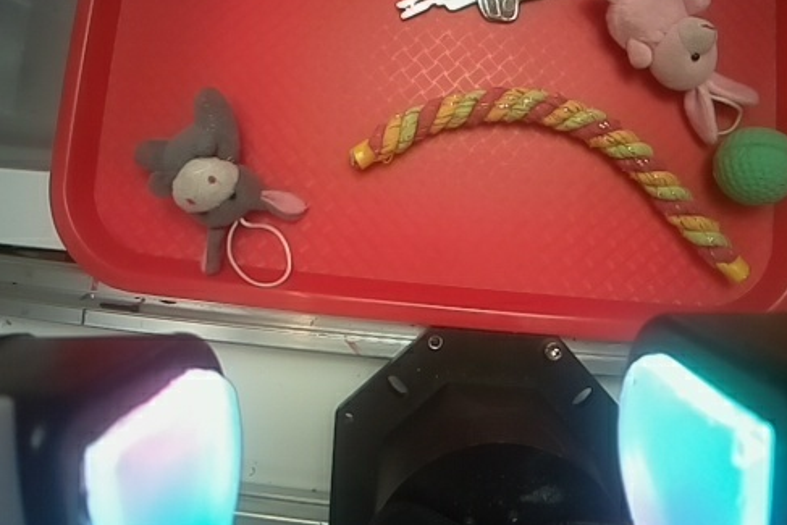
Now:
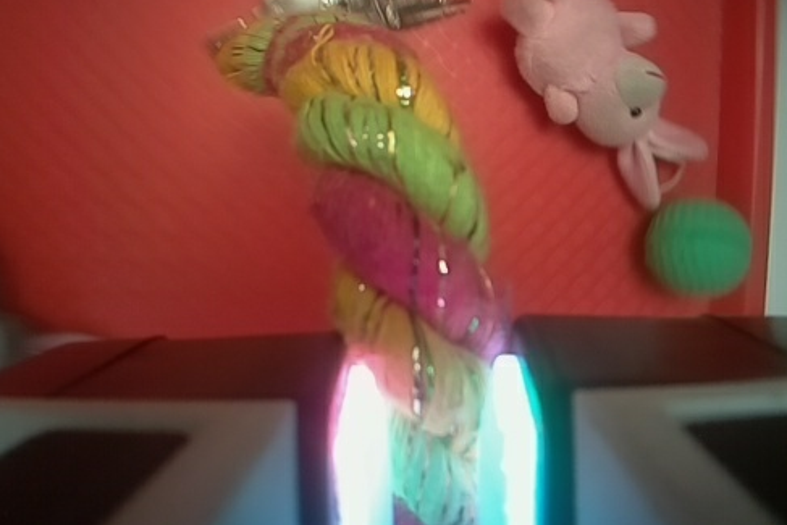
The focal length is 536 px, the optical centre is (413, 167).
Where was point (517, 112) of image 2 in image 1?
[610, 62]
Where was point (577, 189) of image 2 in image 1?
[656, 121]
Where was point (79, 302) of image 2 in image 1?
[299, 171]
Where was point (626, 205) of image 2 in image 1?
[693, 141]
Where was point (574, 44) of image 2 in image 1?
[650, 7]
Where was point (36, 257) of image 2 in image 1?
[275, 139]
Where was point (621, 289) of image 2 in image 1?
[691, 202]
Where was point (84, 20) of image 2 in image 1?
out of view
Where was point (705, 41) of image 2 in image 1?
[760, 17]
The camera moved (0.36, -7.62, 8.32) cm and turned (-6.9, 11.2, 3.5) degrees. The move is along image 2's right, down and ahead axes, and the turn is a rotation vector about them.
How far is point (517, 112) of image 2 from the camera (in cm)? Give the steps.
Same point in image 1: (610, 62)
Lens distortion: small
Corrected for the turn = (610, 62) rotated by (6.9, -11.2, -3.5) degrees = (493, -9)
Parallax in y = -9 − 112 = -121 px
Pixels from centre = -9 − 167 = -176 px
Depth = (focal length × move down − pixels from centre × move ahead) / parallax = (536 × (-7.62) − (-176) × 8.32) / (-121) = (-4084.32 − (-1464.32)) / (-121) = -2620 / (-121) = 21.7 cm
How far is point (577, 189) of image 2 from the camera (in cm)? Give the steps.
Same point in image 1: (656, 121)
Lens distortion: small
Corrected for the turn = (656, 121) rotated by (6.9, -11.2, -3.5) degrees = (537, 49)
Parallax in y = 49 − 189 = -140 px
Pixels from centre = 49 − 167 = -118 px
Depth = (focal length × move down − pixels from centre × move ahead) / parallax = (536 × (-7.62) − (-118) × 8.32) / (-140) = (-4084.32 − (-981.76)) / (-140) = -3102.56 / (-140) = 22.2 cm
